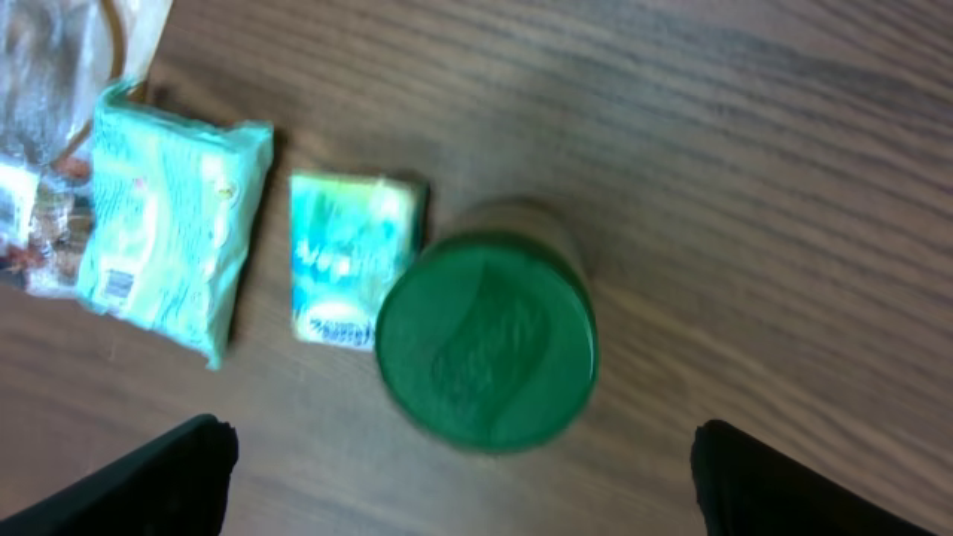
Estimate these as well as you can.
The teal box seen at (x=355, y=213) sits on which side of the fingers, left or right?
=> Left
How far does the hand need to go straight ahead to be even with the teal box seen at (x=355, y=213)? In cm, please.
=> 11.1 cm
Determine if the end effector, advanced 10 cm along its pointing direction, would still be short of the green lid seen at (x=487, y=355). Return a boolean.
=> False
